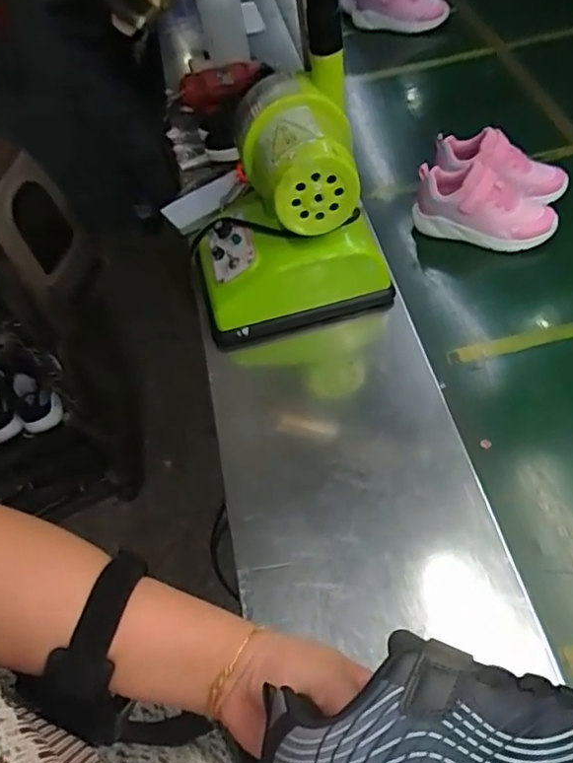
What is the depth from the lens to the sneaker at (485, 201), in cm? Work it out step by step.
Edges: (417, 191), (558, 222)
Physical size across the view: about 20.2 cm
Size in the image = sqrt((558 - 417)^2 + (222 - 191)^2) = 144 px
Focal length: about 570 px
Distance from the camera = focal length * physical size / size in the image = 570 * 20.2 / 144 = 80.0 cm
